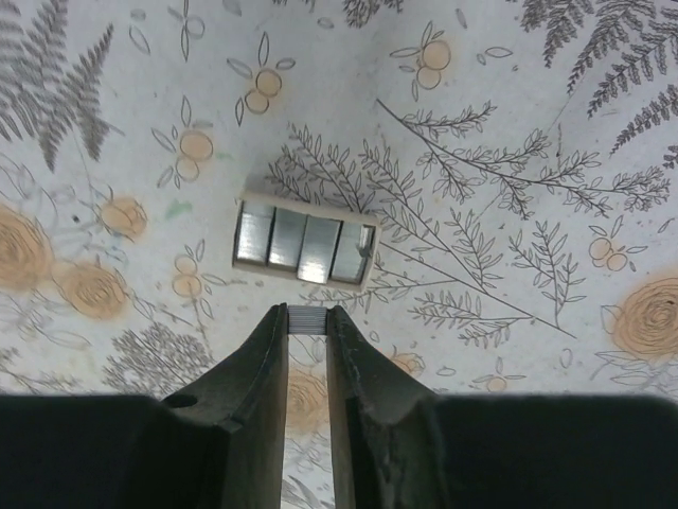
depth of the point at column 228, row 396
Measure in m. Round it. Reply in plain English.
The distance from the camera to the point at column 228, row 396 comes out to 0.08 m.

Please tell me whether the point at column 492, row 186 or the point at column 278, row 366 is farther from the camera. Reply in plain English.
Of the two, the point at column 492, row 186 and the point at column 278, row 366, the farther is the point at column 492, row 186.

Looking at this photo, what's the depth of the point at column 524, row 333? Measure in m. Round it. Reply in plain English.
Seen from the camera, the point at column 524, row 333 lies at a depth of 0.21 m.

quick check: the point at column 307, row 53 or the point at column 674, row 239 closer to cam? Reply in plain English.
Comparing the point at column 307, row 53 with the point at column 674, row 239, the nearer to the camera is the point at column 307, row 53.

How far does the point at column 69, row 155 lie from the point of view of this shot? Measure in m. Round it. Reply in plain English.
The depth of the point at column 69, row 155 is 0.17 m.

